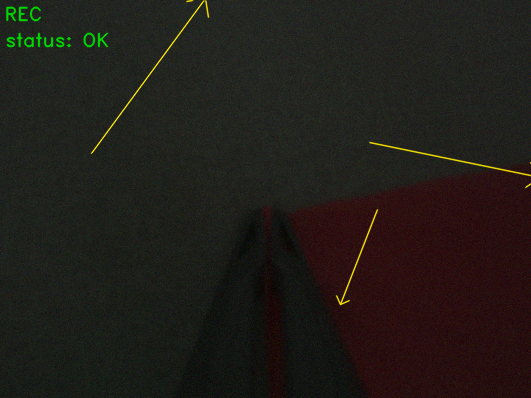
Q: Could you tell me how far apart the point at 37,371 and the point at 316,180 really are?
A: About 10.6 cm.
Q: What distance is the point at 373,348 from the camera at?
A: About 8.9 cm.
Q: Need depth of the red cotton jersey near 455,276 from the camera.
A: About 10.2 cm.
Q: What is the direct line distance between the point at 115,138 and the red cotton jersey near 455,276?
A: About 13.6 cm.
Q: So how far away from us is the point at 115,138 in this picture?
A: About 9.2 cm.
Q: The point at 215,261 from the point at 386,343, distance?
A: About 6.5 cm.
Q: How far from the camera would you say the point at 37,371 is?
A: About 6.7 cm.
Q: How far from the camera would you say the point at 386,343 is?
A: About 9.0 cm.
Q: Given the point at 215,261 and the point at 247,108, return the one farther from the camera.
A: The point at 247,108.
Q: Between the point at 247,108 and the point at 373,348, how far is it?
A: About 9.9 cm.
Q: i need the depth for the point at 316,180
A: About 10.4 cm.
